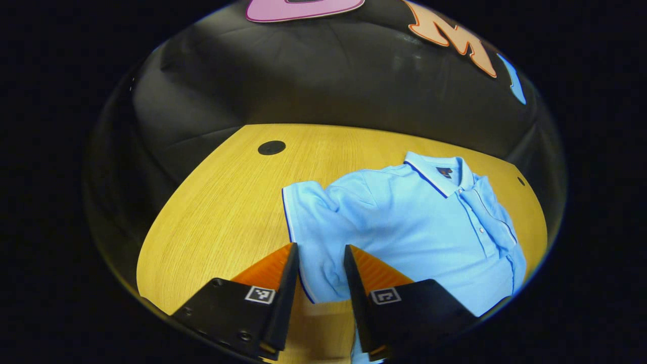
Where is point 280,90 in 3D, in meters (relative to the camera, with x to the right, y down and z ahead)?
(-0.098, -0.249, 0.298)

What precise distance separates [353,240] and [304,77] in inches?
14.14

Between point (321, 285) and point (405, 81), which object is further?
point (405, 81)

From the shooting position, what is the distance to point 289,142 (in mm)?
282

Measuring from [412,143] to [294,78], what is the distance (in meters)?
0.320

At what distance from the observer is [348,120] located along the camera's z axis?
359 mm

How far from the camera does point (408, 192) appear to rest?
0.202 meters

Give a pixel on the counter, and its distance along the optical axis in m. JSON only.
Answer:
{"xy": [228, 202], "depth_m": 0.168}

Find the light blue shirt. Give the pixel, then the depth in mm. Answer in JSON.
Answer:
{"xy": [420, 223], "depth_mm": 165}

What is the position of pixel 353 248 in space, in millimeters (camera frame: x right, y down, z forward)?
(26, 62, 130)

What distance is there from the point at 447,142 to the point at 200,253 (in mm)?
584

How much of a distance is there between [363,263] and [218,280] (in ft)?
0.322

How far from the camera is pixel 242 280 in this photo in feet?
0.240

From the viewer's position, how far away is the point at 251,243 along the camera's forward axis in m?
0.137

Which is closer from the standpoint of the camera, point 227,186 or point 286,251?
point 286,251

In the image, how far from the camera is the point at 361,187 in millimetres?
201

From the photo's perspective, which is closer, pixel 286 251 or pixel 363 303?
pixel 363 303

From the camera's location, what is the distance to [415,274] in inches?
4.68

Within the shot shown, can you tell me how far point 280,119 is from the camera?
0.362 metres
